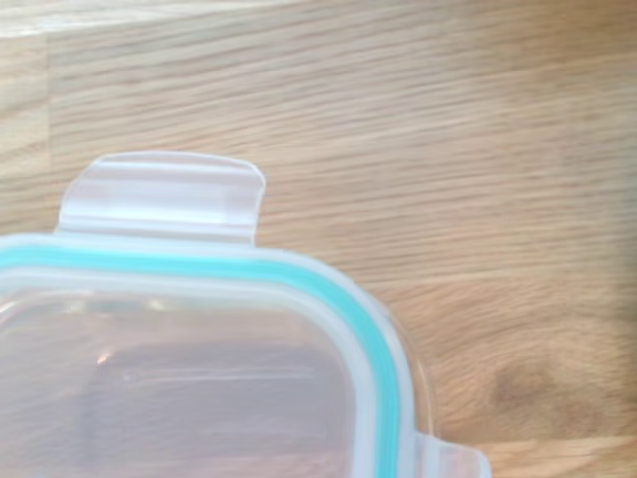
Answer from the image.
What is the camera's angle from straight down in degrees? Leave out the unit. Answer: 9
